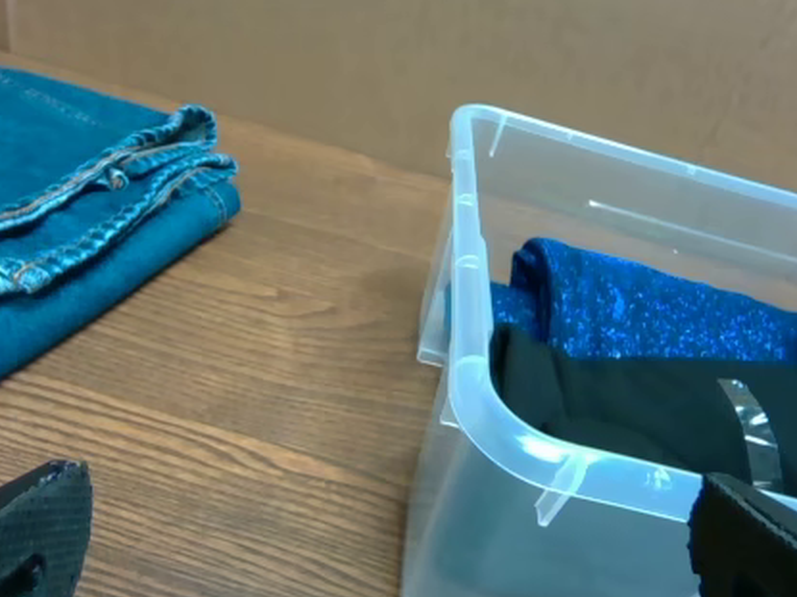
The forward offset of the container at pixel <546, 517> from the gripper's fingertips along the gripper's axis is 0.05 meters.
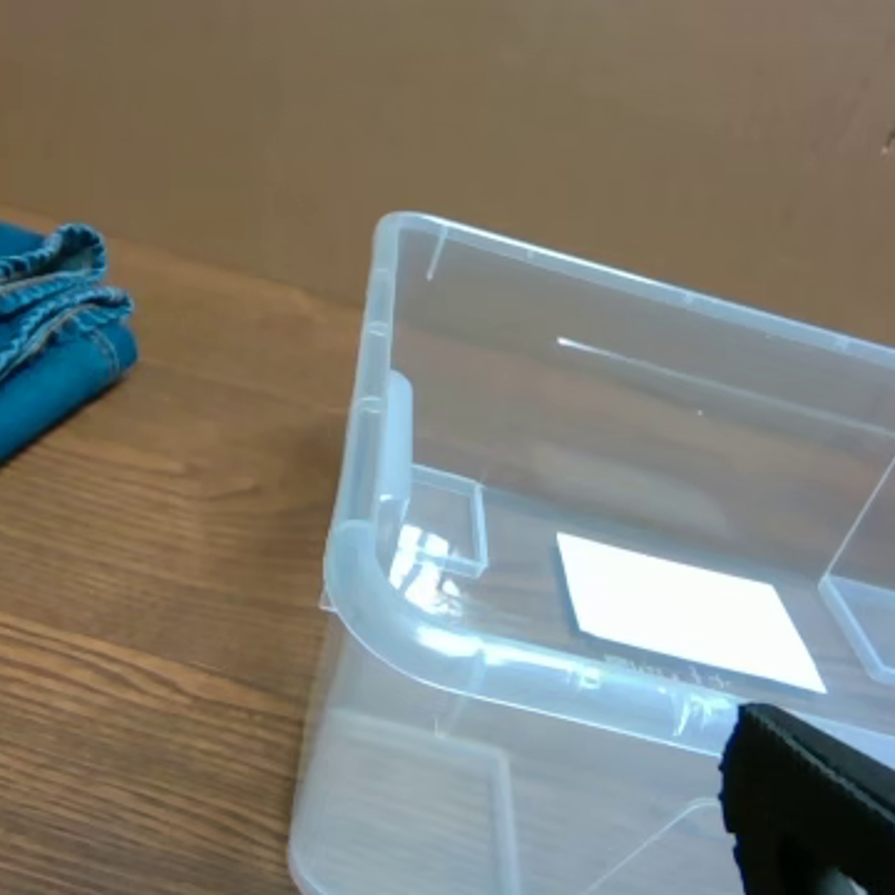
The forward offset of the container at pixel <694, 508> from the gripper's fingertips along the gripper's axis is 0.31 meters.
